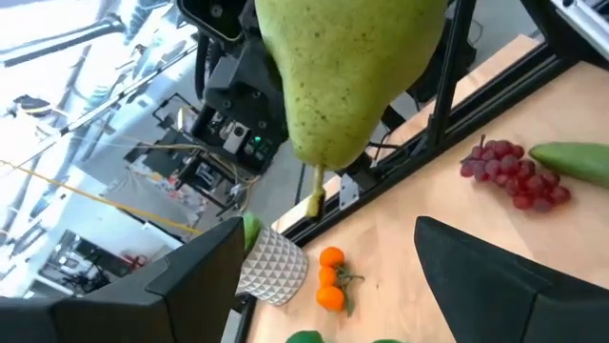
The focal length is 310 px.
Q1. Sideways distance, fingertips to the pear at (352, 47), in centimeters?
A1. Right by 0.5 cm.

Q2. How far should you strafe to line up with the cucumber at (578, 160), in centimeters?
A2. Right by 26.8 cm.

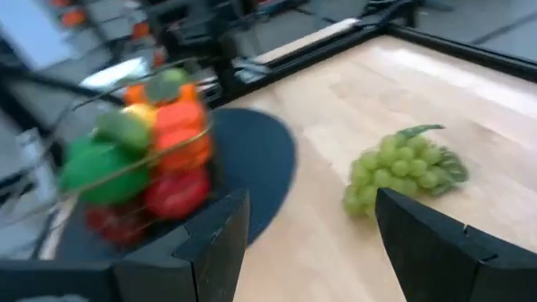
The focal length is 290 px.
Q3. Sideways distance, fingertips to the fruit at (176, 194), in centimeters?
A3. Left by 13.5 cm.

